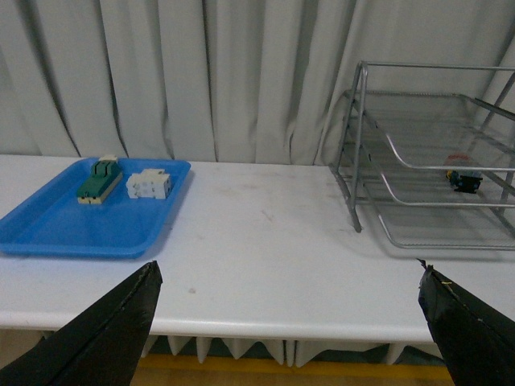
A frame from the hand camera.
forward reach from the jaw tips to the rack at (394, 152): 331 mm
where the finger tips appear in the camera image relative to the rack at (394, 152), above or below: below
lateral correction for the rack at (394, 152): right
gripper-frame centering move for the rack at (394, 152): right 179 mm / down 95 mm
